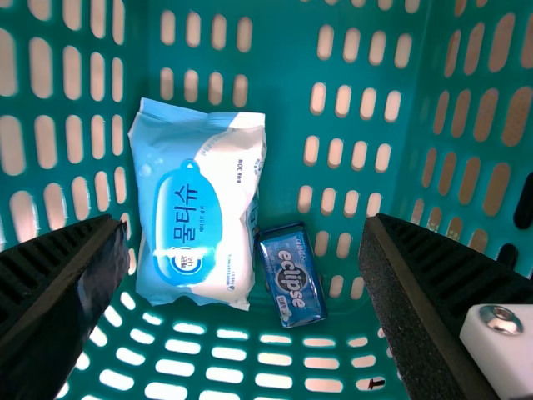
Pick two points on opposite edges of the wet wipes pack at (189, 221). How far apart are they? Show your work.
Real size: about 12.5 cm
Edges: (182, 295), (200, 113)
Size in the image = sqrt((200 - 182)^2 + (295 - 113)^2) = 183 px
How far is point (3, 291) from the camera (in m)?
0.076
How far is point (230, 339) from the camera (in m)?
0.247
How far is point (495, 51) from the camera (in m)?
0.155
